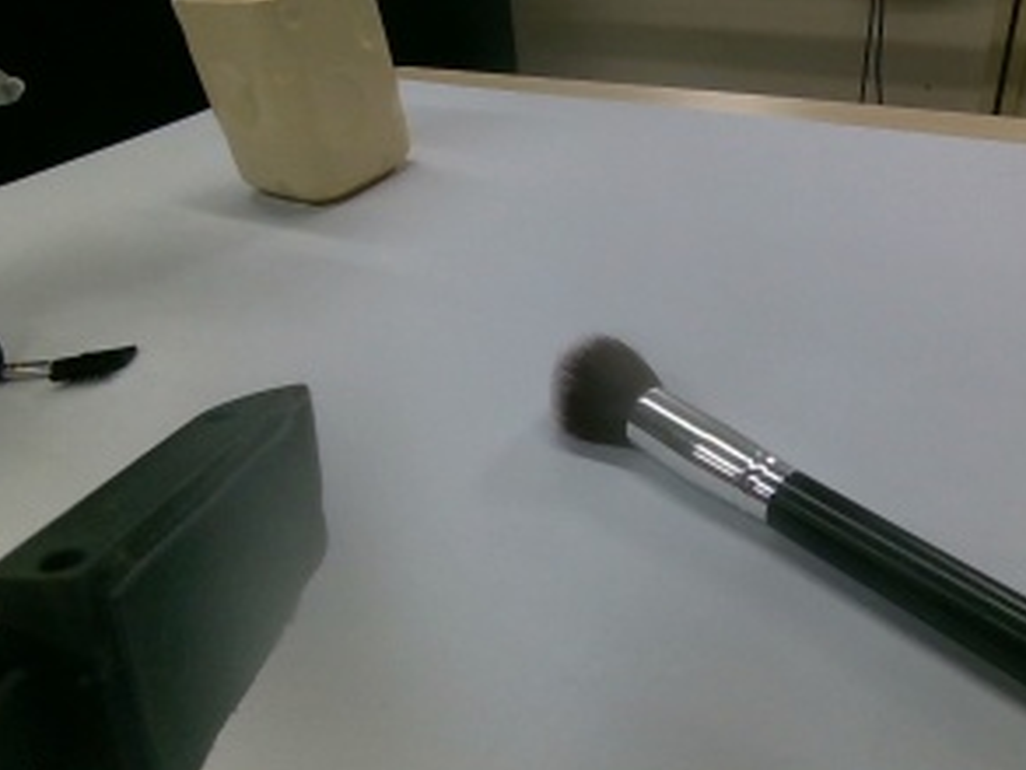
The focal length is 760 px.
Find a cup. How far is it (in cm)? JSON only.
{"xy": [295, 82], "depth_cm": 38.2}
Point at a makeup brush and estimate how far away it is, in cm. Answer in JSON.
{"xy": [859, 547], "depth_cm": 18.3}
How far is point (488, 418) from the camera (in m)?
0.257
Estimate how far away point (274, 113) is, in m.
0.388
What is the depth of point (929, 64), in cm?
139.2
